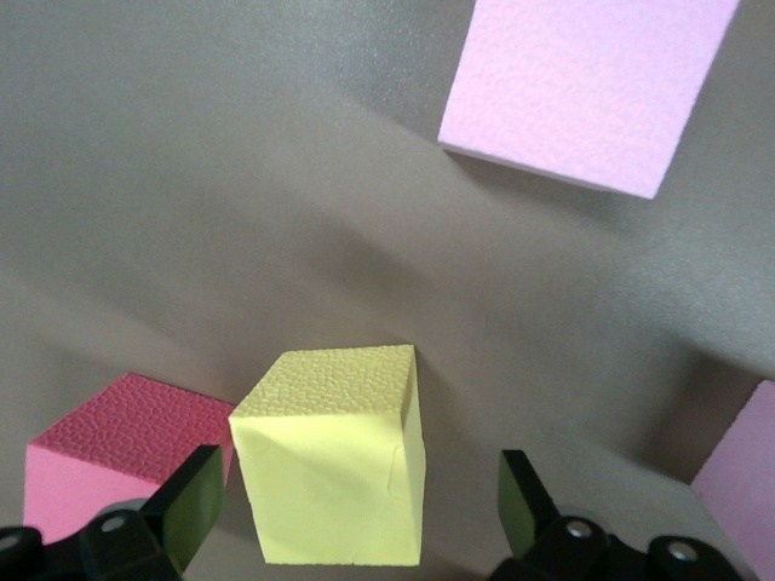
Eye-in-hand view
Query: fingertips to the purple block at x=735, y=481, forward component along the gripper's axis only?
a: 5.5 cm
b: 2.9 cm
c: 1.5 cm
d: 10.7 cm
Result: b
Query: gap between jaw tips and the yellow block at x=327, y=432?
Result: 2.1 cm.
Query: Is the pink block at x=574, y=91 positioned to the left or right of the gripper in this frame?
a: left
b: right
Result: b
Query: What direction, left or right, puts the gripper in line with the purple block at x=735, y=481?
a: right
b: left
Result: a
Query: Compute the up-down displacement of the pink block at x=574, y=91 from the gripper's pointing axis in the gripper frame.
a: 11.8 cm down
b: 11.8 cm up
Result: b
